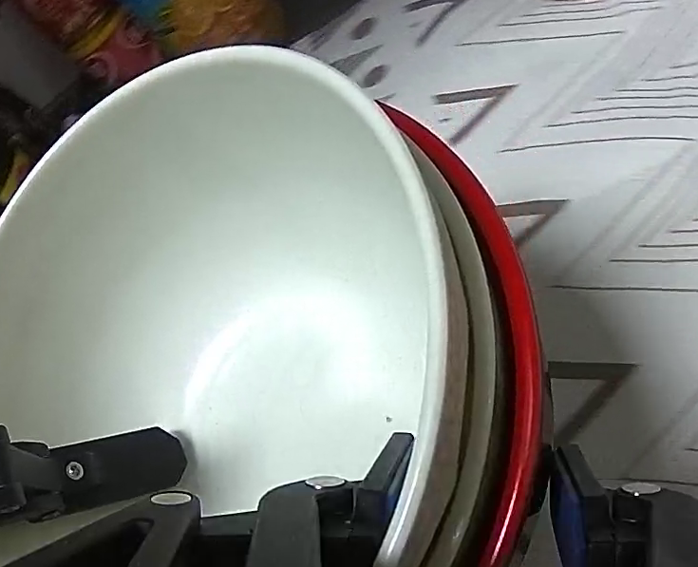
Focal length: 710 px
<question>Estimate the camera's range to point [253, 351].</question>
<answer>189 mm.</answer>
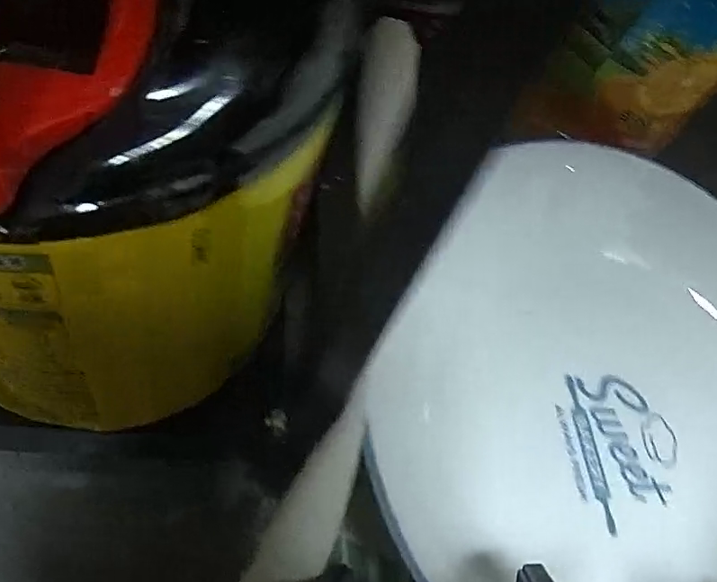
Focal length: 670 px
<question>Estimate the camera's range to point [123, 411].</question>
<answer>142 mm.</answer>
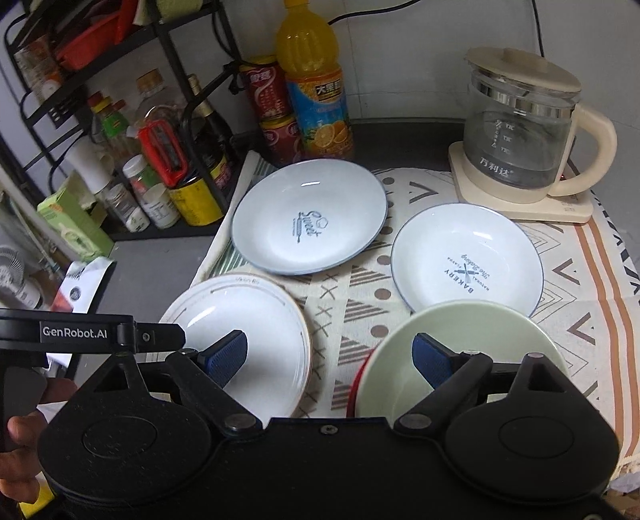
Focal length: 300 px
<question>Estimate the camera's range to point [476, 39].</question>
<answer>303 mm.</answer>
